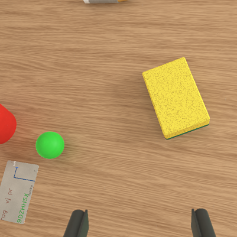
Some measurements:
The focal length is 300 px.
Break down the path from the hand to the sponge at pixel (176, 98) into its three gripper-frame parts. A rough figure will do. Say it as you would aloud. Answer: Forty-eight millimetres to the right; fourteen millimetres up; two hundred forty-four millimetres forward
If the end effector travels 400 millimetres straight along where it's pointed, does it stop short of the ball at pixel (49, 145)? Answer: Nope
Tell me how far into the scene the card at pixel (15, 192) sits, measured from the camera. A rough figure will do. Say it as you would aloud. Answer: Four hundred forty millimetres
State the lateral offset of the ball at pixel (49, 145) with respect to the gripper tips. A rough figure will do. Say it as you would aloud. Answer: One hundred twenty-seven millimetres to the left
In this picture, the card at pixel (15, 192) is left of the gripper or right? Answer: Left
